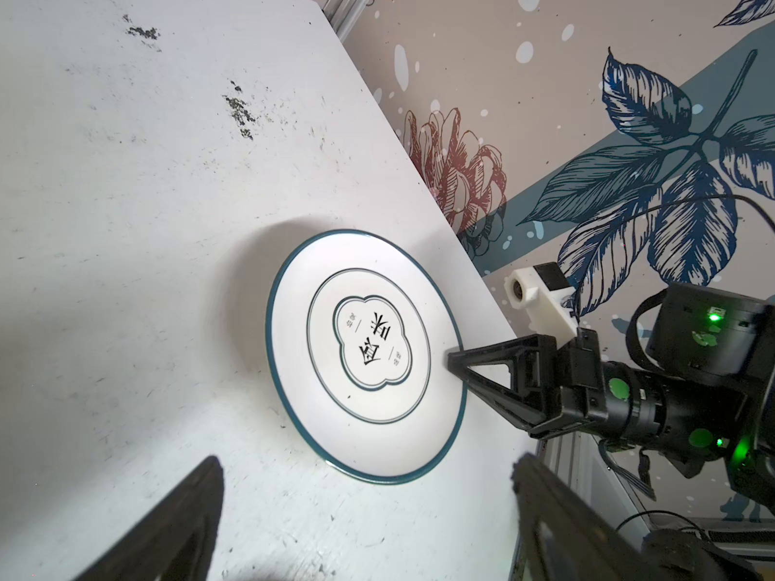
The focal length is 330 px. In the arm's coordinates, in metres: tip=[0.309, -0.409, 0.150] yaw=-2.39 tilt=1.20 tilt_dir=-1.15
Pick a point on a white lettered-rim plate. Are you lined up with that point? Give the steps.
White lettered-rim plate: pixel (361, 328)
Where the gripper would land if lowered straight down: (203, 502)
Error right in the image ≈ 0.087 m
Error up in the image ≈ 0.118 m
Image right, in the arm's axes = (cos(yaw), sin(yaw)) = (cos(-2.39), sin(-2.39)) = (-0.731, -0.683)
Image up, in the arm's axes = (-sin(yaw), cos(yaw)) = (0.683, -0.731)
Move = error right × image right + error up × image up = 0.087 × (-0.731, -0.683) + 0.118 × (0.683, -0.731) = (0.017, -0.146) m
New position = tip + move = (0.309, -0.409) + (0.017, -0.146) = (0.326, -0.555) m
Length of the move = √(0.017² + (-0.146)²) = 0.147 m
Lined up (within 0.02 m)? 0.147 ≥ 0.02, so no
